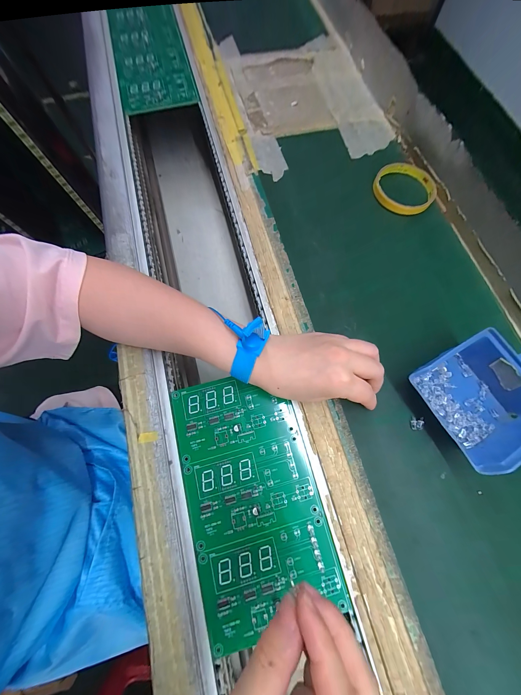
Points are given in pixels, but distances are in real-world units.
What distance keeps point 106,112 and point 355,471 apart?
73.6 centimetres

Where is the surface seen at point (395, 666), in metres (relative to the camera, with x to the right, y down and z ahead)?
(0.109, 0.259, 0.194)

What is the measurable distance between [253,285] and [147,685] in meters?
1.034

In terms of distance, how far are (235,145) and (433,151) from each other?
0.911ft

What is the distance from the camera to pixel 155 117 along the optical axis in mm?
446

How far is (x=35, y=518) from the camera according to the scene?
221 mm

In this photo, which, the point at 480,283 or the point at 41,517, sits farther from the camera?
the point at 480,283

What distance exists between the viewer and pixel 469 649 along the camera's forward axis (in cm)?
20.2

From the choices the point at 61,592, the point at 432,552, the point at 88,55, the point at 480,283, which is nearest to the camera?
the point at 432,552

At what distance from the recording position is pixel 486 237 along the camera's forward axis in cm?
28.8

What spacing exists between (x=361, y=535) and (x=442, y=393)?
16.4 centimetres

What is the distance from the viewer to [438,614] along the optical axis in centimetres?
20.9

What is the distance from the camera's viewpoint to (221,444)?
251 millimetres

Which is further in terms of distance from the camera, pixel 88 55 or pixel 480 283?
pixel 88 55

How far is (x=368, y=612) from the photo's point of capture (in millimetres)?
205

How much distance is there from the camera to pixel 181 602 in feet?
0.675

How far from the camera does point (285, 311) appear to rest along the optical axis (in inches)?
11.10

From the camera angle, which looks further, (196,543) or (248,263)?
(248,263)

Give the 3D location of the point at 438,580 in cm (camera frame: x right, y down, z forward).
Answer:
(15.8, 20.7, 21.4)

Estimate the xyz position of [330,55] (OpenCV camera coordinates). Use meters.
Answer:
(0.116, -0.481, 0.396)

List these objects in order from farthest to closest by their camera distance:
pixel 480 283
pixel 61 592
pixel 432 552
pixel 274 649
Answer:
pixel 480 283 > pixel 61 592 > pixel 432 552 > pixel 274 649

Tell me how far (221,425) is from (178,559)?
0.119m

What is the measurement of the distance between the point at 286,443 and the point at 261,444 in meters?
0.026
